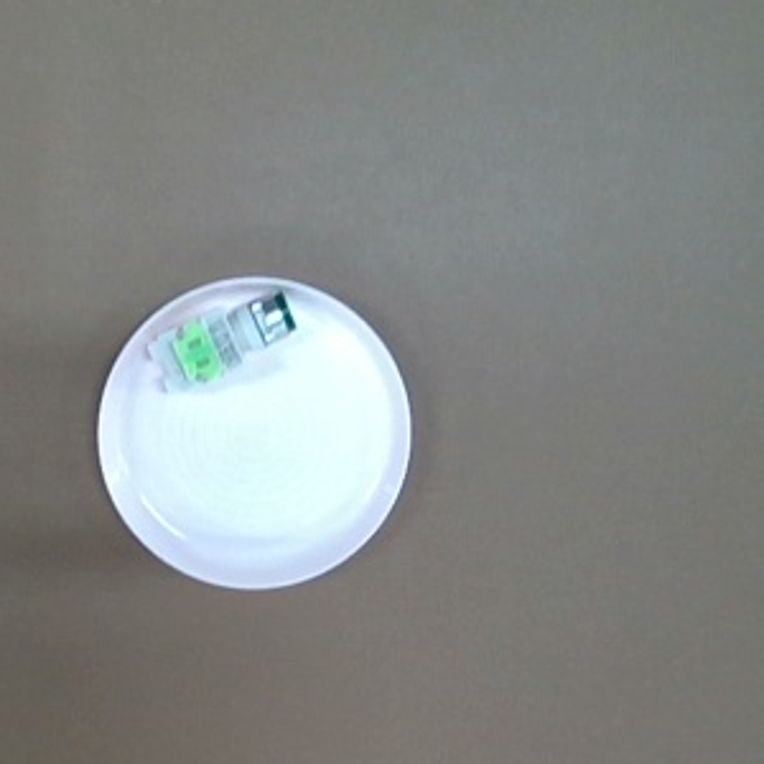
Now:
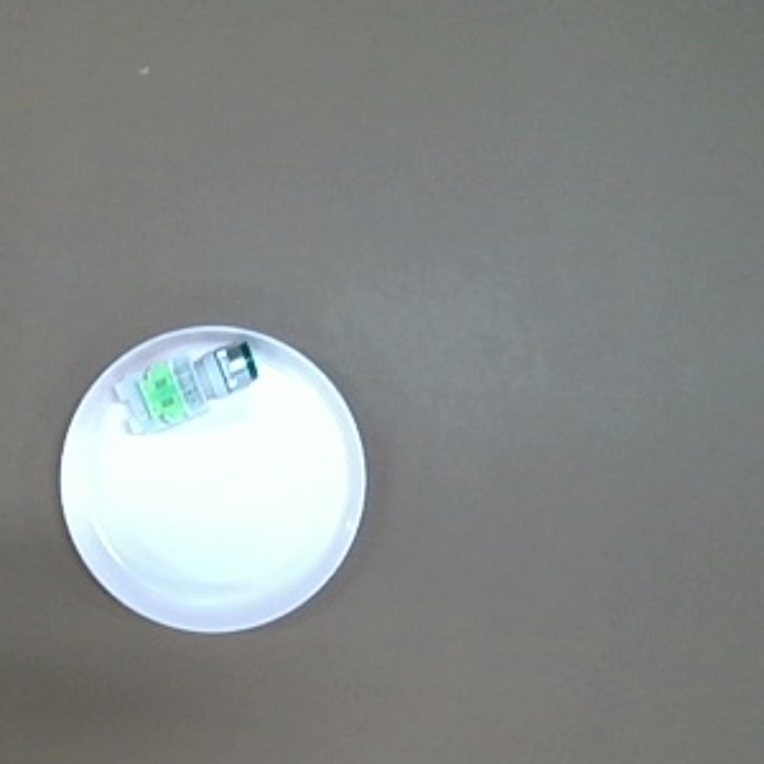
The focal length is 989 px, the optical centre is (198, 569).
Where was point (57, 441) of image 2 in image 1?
[92, 405]
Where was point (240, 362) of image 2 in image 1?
[276, 315]
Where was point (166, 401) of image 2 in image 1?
[202, 361]
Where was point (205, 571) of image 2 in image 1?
[249, 527]
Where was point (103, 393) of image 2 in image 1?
[136, 354]
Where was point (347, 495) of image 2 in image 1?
[392, 442]
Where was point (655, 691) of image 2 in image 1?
[709, 623]
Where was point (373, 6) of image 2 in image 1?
out of view
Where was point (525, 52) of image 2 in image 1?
out of view
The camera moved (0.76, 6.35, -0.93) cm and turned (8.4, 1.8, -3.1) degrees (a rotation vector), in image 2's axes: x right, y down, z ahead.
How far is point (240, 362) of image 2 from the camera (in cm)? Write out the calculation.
Match in image 1: (276, 315)
Lens distortion: small
With the camera's turn undone = (276, 315) rotated by (-8.4, -1.8, 3.1) degrees = (253, 469)
Parallax in y = 469 - 362 = 107 px
Pixels from centre = 469 - 569 = -100 px
Depth = (focal length · move down - pixels from centre · move ahead) / parallax = (989 · 6.35 - (-100) · (-0.93)) / 107 = (6280.15 - 93) / 107 = 6187.15 / 107 = 57.8 cm
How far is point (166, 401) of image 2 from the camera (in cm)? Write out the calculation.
Match in image 1: (202, 361)
Lens distortion: small
With the camera's turn undone = (202, 361) rotated by (-8.4, -1.8, 3.1) degrees = (178, 508)
Parallax in y = 508 - 401 = 107 px
Pixels from centre = 508 - 569 = -61 px
Depth = (focal length · move down - pixels from centre · move ahead) / parallax = (989 · 6.35 - (-61) · (-0.93)) / 107 = (6280.15 - 56.73) / 107 = 6223.42 / 107 = 58.2 cm
